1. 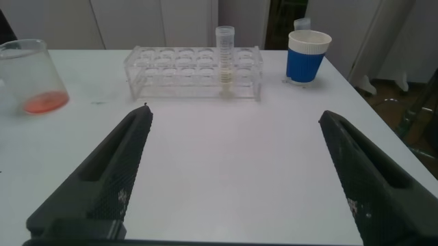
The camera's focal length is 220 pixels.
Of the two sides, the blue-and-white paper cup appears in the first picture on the right.
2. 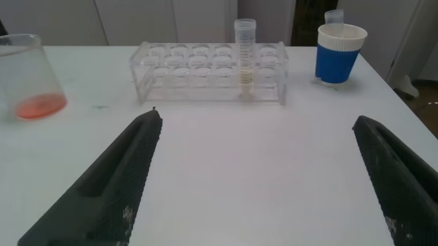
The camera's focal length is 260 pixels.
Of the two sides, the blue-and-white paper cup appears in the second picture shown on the right.
